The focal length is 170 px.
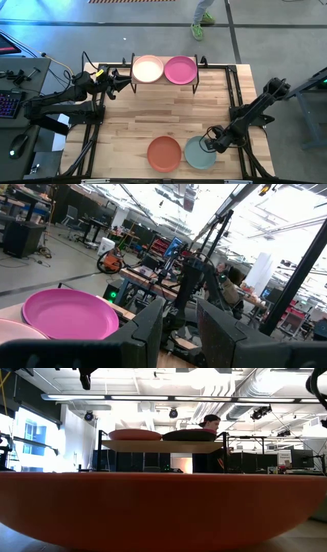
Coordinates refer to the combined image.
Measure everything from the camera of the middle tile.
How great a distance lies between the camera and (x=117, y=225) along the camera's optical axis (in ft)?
17.71

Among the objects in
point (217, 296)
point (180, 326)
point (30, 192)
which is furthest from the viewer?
point (30, 192)

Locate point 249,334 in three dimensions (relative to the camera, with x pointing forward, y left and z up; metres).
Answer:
(0.061, -0.031, -0.021)

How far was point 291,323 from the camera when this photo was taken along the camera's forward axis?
5193 millimetres

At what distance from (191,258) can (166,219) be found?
16.181 ft

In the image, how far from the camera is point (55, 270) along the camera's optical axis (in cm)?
310.3

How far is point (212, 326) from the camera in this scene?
0.254ft

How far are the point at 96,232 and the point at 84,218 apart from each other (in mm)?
518

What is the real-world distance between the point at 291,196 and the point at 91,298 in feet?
12.93

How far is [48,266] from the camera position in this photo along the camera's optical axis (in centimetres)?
314.1

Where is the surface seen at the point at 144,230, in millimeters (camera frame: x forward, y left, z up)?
(5366, 584, 1429)

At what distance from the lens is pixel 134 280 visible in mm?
1780

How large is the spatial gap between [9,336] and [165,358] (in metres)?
0.54

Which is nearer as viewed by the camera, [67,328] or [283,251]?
[67,328]

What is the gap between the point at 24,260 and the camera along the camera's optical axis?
2.91m

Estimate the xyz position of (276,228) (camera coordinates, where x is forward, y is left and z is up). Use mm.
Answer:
(4387, -2949, 1250)

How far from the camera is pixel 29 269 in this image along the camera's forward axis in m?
2.73

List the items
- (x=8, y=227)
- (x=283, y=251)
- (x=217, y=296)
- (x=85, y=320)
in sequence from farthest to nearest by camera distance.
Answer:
(x=283, y=251) > (x=8, y=227) > (x=217, y=296) > (x=85, y=320)

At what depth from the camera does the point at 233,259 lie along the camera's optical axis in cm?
523.0

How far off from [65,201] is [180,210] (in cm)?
348.2

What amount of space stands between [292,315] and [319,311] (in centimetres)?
68.3

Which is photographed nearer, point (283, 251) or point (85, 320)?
point (85, 320)

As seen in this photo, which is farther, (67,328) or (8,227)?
(8,227)
